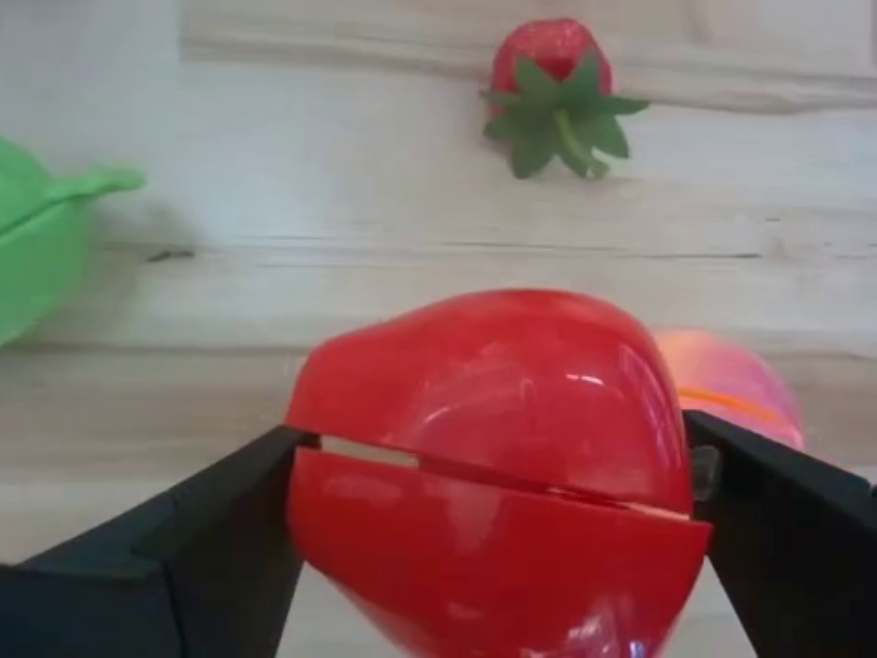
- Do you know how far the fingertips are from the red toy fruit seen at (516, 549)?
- 0.036 m
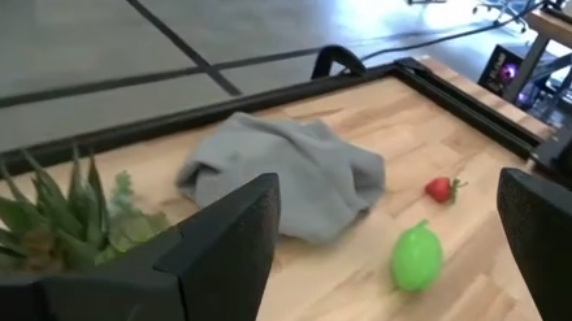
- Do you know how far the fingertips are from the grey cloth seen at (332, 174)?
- 0.349 m
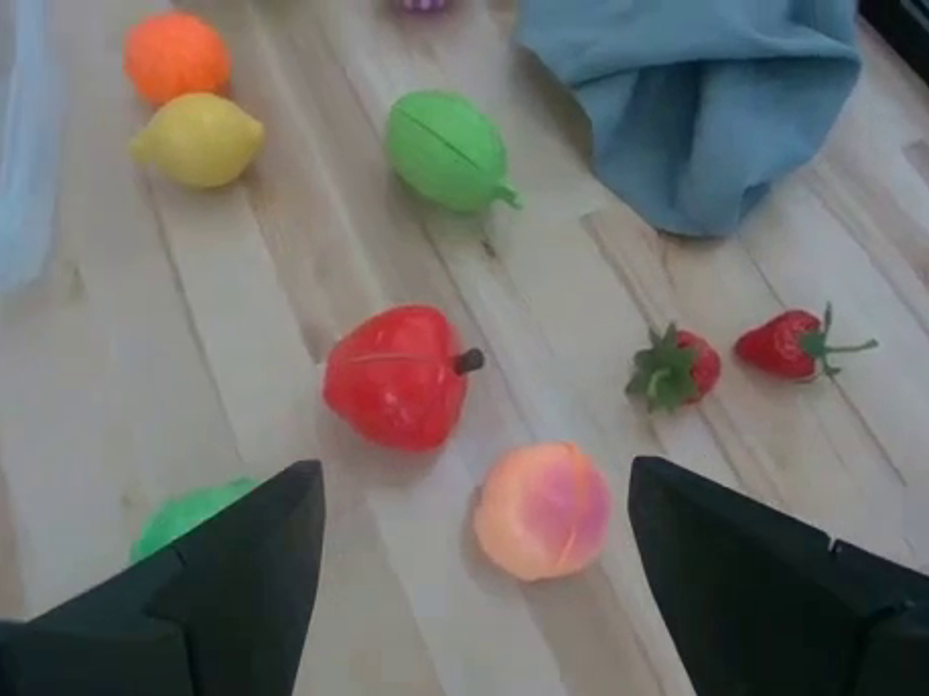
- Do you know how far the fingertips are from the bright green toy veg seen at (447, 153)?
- 0.231 m
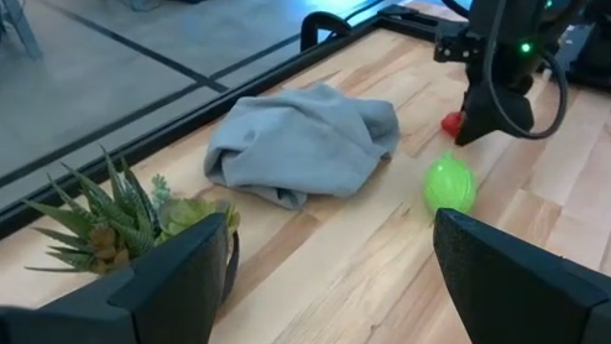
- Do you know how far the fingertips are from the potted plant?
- 0.216 m
